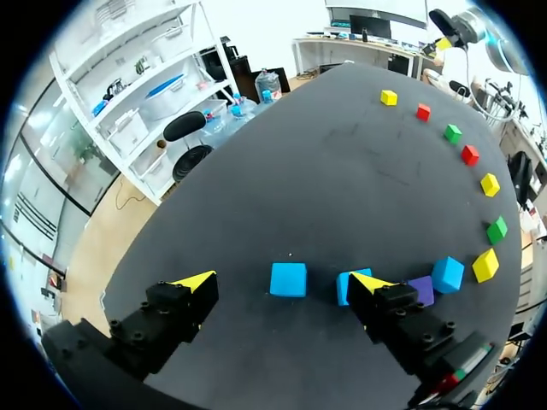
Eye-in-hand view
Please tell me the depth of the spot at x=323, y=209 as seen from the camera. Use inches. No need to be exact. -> The depth is 9 inches.
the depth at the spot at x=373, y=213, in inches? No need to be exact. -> It's 8 inches away.
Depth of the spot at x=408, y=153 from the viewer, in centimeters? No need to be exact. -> Maybe 24 centimeters.
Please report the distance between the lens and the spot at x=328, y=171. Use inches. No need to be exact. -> The depth is 10 inches.
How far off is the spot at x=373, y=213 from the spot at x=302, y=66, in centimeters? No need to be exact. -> Around 318 centimeters, point to point.
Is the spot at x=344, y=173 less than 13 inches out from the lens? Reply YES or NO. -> YES
